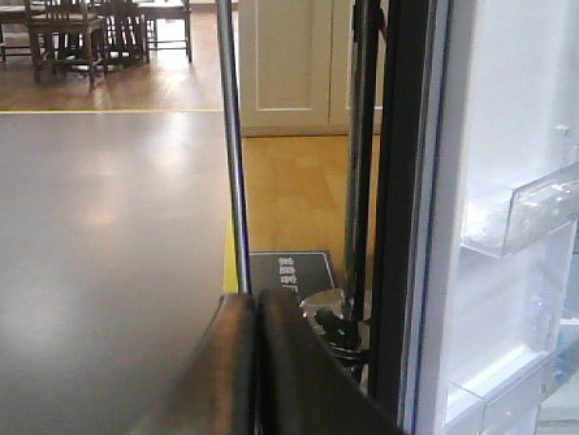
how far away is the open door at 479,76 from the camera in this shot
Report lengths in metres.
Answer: 0.734 m
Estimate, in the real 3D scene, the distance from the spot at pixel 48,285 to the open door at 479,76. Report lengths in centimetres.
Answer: 166.5 cm
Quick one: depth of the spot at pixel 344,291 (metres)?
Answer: 1.931 m
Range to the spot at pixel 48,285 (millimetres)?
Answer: 2030 mm
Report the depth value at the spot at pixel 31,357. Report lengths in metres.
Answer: 1.693 m
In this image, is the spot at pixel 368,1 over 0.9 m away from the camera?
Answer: yes
